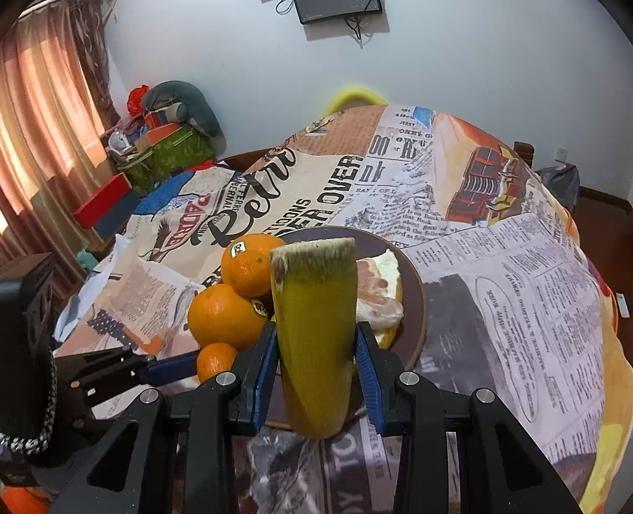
[INFO] more distant: the spot at pixel (236, 286) or the spot at pixel (178, 181): the spot at pixel (178, 181)
[INFO] more distant: the spot at pixel (440, 200) or the spot at pixel (369, 380): the spot at pixel (440, 200)
[INFO] more distant: the spot at pixel (277, 480) or the spot at pixel (214, 338): the spot at pixel (214, 338)
[INFO] the spot at pixel (116, 271) depth estimate: 14 inches
